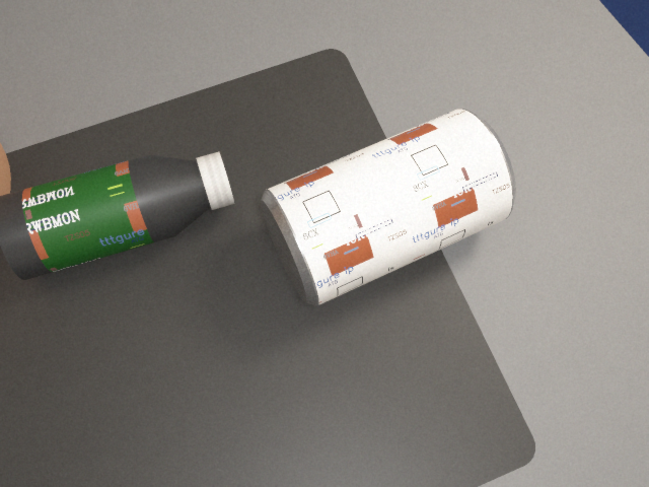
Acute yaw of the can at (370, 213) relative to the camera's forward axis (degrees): 60
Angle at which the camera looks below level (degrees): 70
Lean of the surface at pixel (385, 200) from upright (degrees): 76
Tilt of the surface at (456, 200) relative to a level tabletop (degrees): 39
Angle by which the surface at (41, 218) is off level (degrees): 12
